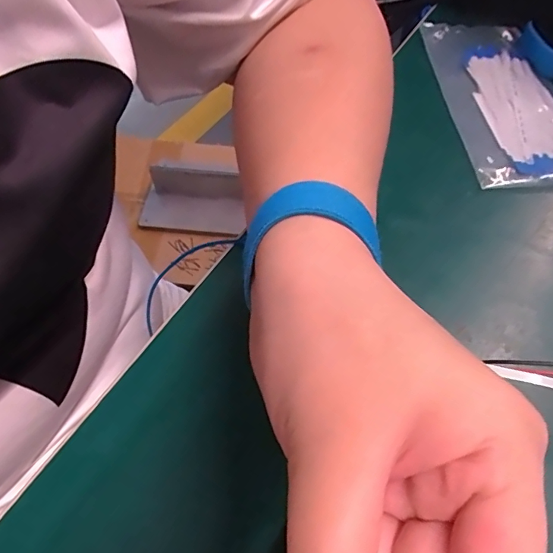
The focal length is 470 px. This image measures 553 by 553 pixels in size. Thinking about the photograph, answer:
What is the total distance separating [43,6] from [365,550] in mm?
184

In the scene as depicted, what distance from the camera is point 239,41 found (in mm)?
248

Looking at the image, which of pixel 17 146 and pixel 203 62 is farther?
pixel 203 62

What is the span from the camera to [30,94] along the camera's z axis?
0.168 meters

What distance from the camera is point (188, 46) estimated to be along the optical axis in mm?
250

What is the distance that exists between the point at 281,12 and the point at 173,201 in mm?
541

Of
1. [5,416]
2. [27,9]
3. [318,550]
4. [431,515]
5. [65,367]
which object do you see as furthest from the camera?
[65,367]

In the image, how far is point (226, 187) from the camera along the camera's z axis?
74.0 centimetres

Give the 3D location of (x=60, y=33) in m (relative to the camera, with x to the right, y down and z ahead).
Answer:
(-0.073, -0.082, 0.168)

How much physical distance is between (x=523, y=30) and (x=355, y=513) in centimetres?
37.8

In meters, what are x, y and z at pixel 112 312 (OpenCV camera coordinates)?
(-0.092, 0.021, 0.272)

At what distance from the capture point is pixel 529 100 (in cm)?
30.9

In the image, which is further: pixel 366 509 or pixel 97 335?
pixel 97 335

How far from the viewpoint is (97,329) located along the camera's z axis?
259 millimetres

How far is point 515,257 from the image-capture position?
236 millimetres

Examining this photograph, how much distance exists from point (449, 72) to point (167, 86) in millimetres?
195

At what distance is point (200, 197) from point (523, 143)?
544 mm

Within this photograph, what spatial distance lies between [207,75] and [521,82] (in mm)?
210

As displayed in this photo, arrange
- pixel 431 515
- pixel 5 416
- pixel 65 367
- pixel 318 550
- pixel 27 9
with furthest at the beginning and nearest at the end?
pixel 65 367, pixel 5 416, pixel 27 9, pixel 431 515, pixel 318 550

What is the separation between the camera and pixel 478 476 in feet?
0.336

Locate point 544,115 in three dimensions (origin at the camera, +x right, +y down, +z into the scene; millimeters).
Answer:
(171, -102, 300)

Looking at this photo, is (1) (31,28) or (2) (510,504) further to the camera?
(1) (31,28)

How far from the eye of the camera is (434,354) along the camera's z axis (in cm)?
11.6
